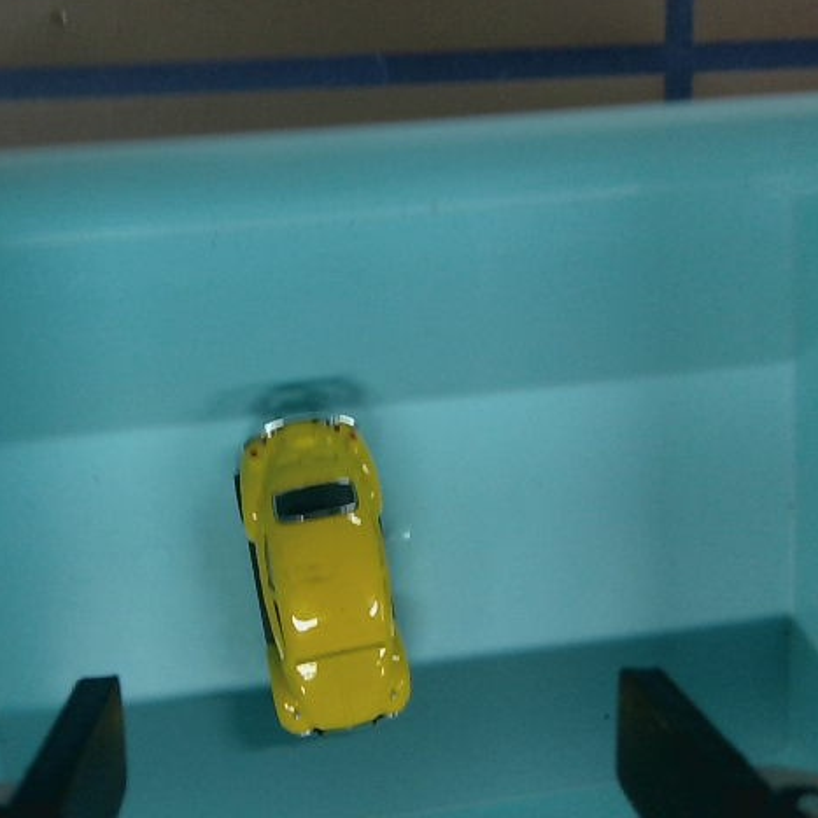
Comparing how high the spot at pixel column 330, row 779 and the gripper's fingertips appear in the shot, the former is lower.
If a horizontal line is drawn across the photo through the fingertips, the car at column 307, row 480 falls above it.
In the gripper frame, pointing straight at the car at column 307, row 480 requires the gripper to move up.
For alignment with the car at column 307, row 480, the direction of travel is left.
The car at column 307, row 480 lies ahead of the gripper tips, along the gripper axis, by 3.3 in.
